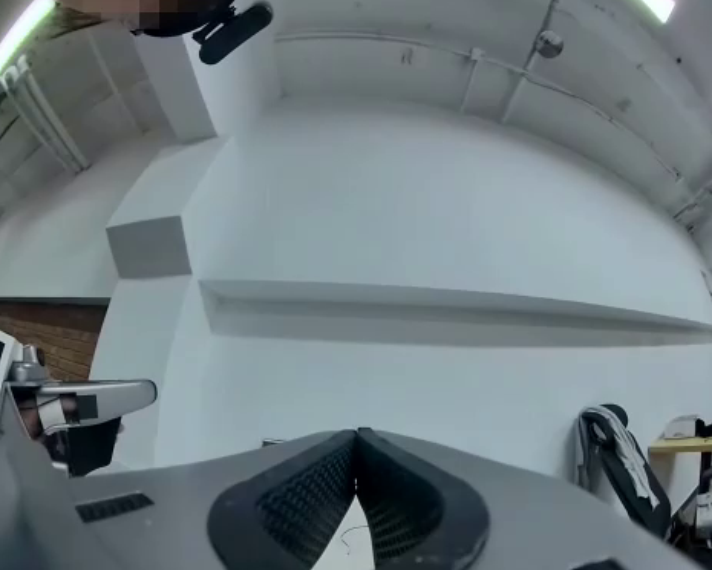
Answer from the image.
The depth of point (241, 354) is 74.5 cm.
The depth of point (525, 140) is 138.3 cm.
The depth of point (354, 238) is 79.9 cm.
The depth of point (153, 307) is 62.8 cm.
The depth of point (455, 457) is 6.7 cm.
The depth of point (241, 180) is 96.6 cm.
